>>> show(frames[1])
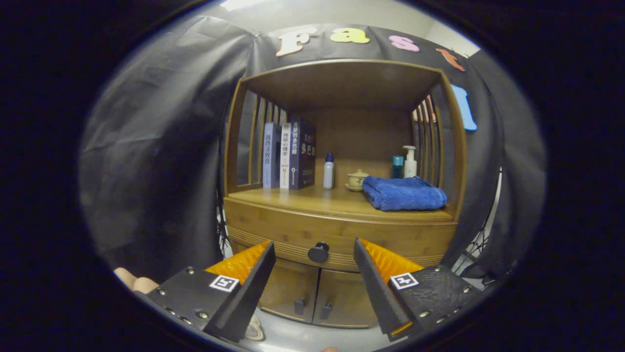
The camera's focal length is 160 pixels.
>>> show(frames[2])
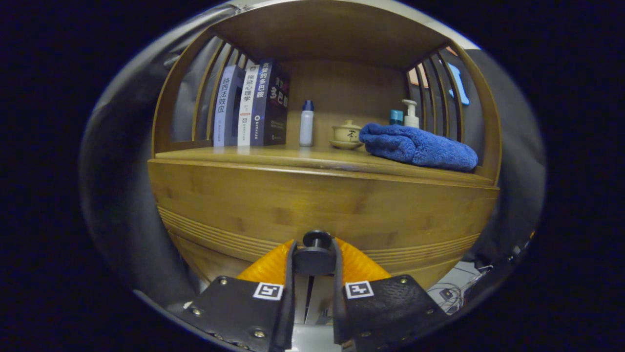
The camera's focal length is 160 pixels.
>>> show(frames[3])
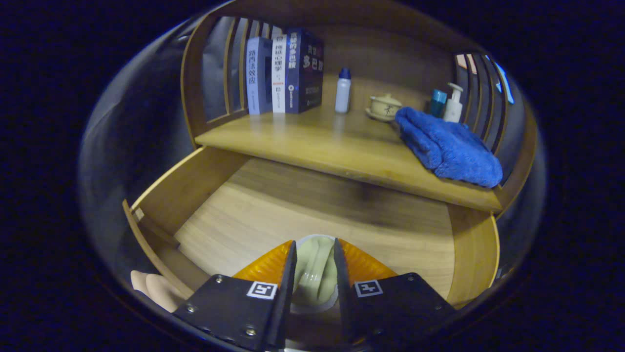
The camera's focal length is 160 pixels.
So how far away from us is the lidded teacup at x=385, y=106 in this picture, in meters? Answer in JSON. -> {"value_m": 0.305}
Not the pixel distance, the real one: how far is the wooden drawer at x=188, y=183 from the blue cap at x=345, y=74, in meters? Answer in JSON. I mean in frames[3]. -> {"value_m": 0.425}
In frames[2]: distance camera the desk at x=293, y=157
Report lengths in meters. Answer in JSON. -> {"value_m": 0.144}
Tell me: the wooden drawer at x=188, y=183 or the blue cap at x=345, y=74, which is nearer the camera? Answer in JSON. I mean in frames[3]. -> {"value": "wooden drawer"}
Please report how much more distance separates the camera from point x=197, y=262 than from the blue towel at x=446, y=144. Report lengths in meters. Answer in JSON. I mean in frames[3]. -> {"value_m": 0.026}
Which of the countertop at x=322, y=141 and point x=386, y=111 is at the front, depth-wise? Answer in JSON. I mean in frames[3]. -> {"value": "countertop at x=322, y=141"}
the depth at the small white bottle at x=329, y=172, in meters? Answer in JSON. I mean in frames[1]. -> {"value_m": 0.564}
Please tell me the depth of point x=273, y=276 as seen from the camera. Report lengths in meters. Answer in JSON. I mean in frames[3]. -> {"value_m": 0.080}
